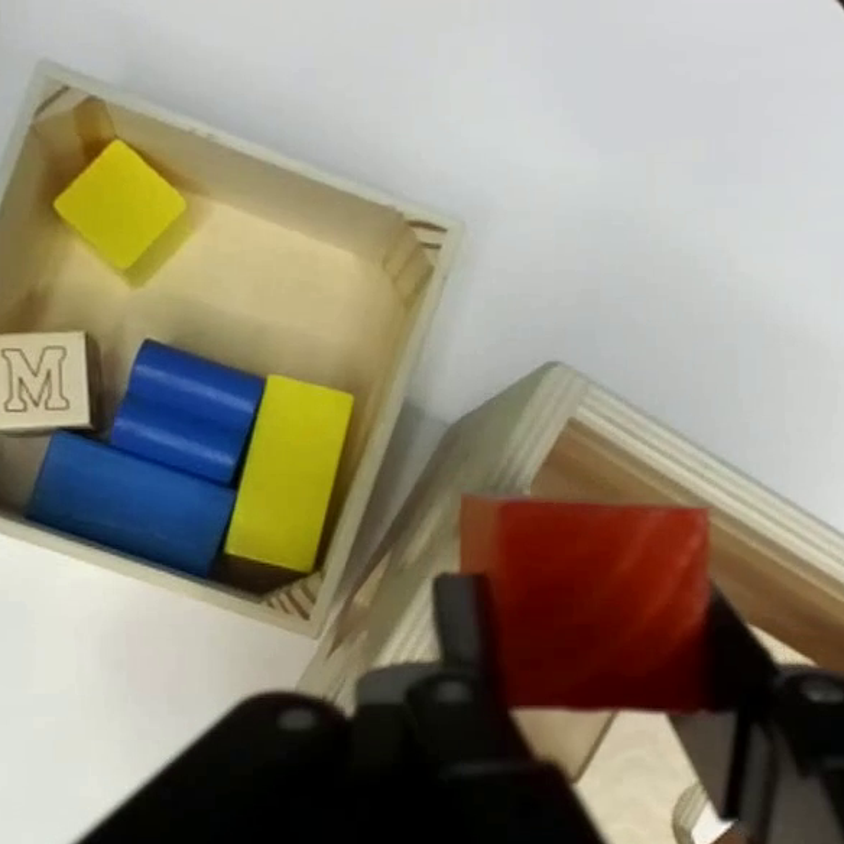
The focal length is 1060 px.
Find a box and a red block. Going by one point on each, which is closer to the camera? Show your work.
Box: pixel (294, 283), depth ≈ 37.0 cm
Red block: pixel (596, 568), depth ≈ 15.1 cm
Comparison: 15.1 < 37.0
Closer: red block
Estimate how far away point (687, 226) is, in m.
0.39
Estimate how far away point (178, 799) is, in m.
0.10
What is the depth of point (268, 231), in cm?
36.9
